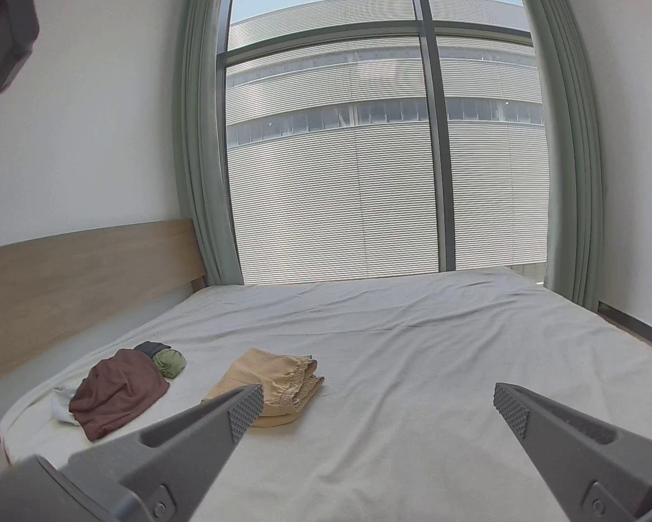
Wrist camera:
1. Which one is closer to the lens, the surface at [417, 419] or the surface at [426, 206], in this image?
The surface at [417, 419].
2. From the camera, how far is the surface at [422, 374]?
538 mm.
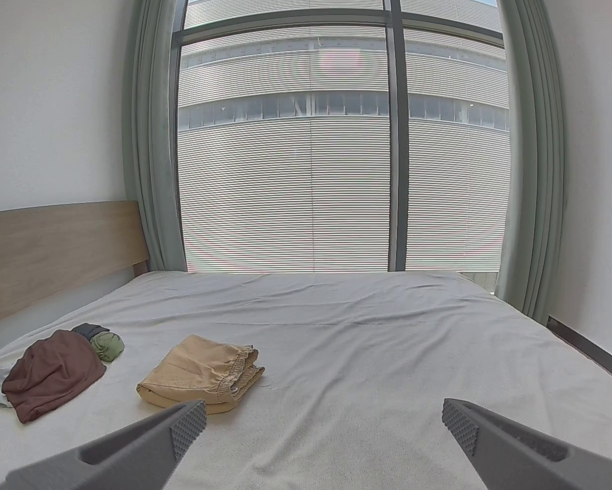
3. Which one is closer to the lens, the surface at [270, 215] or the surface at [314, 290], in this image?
The surface at [314, 290].
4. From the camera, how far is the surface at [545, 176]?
1152 mm.
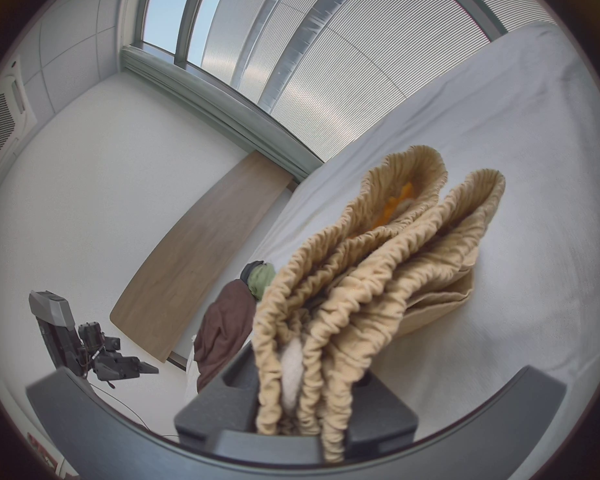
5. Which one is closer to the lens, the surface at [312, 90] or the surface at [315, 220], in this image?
The surface at [315, 220].
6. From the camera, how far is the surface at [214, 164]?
1094 mm.
